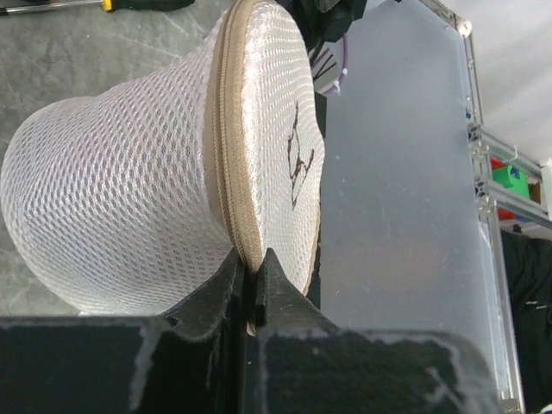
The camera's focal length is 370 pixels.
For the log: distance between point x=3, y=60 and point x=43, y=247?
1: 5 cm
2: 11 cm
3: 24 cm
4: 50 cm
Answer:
3: 24 cm
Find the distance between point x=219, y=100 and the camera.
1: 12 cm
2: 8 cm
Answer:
1: 12 cm
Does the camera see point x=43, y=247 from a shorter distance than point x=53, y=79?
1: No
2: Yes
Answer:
2: Yes
